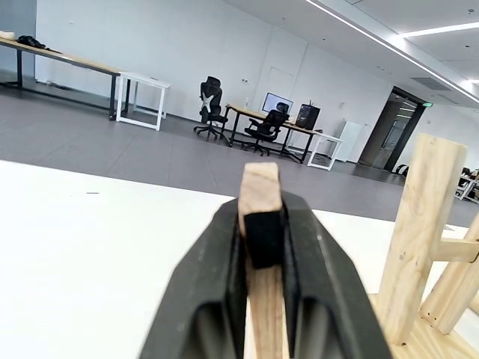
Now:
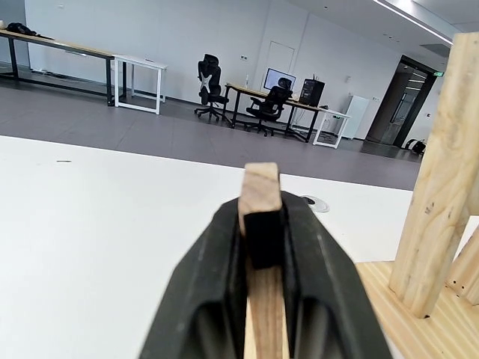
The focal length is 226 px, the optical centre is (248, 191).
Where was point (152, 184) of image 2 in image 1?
[162, 216]
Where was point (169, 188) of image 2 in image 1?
[177, 220]
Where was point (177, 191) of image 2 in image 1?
[184, 224]
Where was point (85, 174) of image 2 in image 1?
[103, 206]
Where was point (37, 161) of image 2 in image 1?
[59, 192]
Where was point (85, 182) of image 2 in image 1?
[103, 214]
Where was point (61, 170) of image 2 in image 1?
[81, 201]
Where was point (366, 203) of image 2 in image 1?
[354, 237]
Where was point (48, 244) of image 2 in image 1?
[76, 276]
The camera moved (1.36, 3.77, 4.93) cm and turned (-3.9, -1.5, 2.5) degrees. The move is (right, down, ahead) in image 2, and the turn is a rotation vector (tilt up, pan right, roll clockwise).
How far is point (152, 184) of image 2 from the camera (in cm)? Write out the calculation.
Same point in image 1: (162, 216)
Lens distortion: small
Corrected for the turn = (162, 216) rotated by (3.9, 1.5, -2.5) degrees = (170, 204)
Disparity in y = 204 - 184 = 20 px
Pixels from centre = 204 - 191 = 13 px
Depth = (focal length * move down - pixels from centre * move ahead) / disparity = (226 * 3.77 - 13 * 4.93) / 20 = (852.02 - 64.09) / 20 = 787.93 / 20 = 39.4 cm
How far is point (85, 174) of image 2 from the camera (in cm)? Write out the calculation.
Same point in image 1: (103, 206)
Lens distortion: small
Corrected for the turn = (103, 206) rotated by (3.9, 1.5, -2.5) degrees = (112, 197)
Disparity in x = 112 - 85 = 27 px
Pixels from centre = 112 - 248 = -136 px
Depth = (focal length * move right - pixels from centre * move ahead) / disparity = (226 * 1.36 - (-136) * 4.93) / 27 = (307.36 - (-670.48)) / 27 = 977.84 / 27 = 36.2 cm
